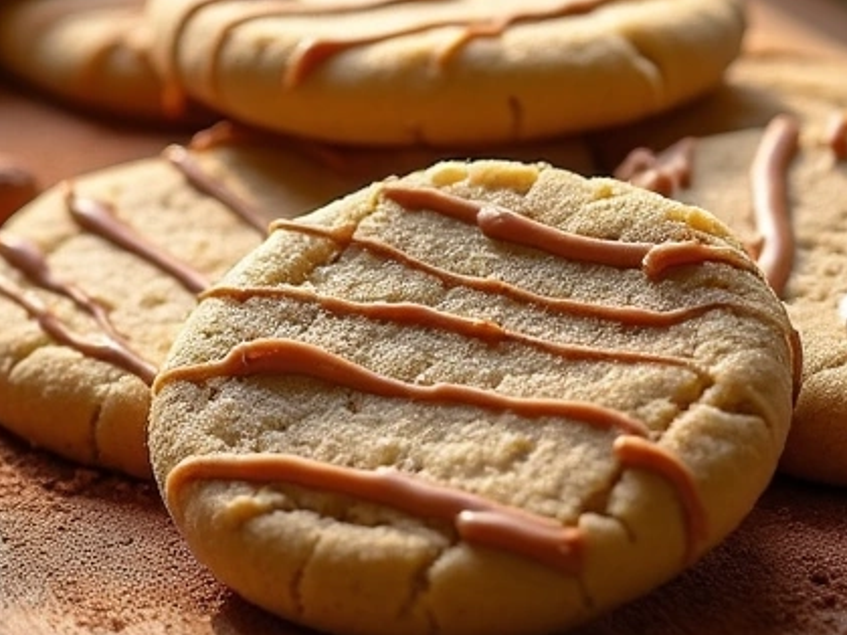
pixel column 37, row 540 camera depth - 0.502 m
pixel column 286, row 603 → the cookie located at column 474, row 407 length - 0.032 m
lens-to-cookie located at column 474, row 407 distance - 0.481 m
distance between pixel column 379, row 328 and pixel column 37, row 540 - 0.051 m
pixel column 286, row 603 depth value - 0.475 m
pixel column 835, row 549 depth - 0.495 m
camera-to-pixel column 379, row 328 distance - 0.491 m
